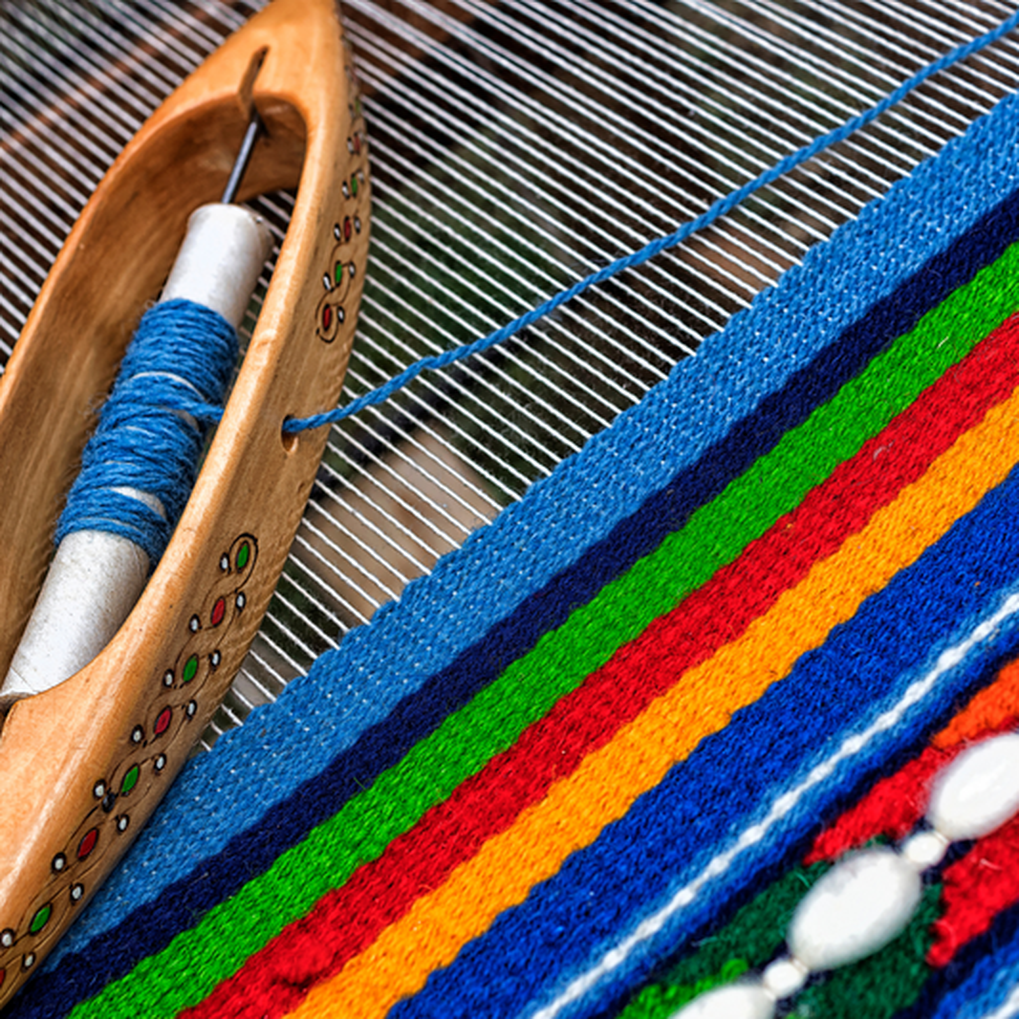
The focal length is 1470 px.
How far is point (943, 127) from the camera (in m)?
0.302
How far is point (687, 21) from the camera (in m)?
0.332
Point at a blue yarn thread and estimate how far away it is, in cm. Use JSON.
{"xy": [151, 427], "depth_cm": 27.5}
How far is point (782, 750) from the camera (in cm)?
24.4
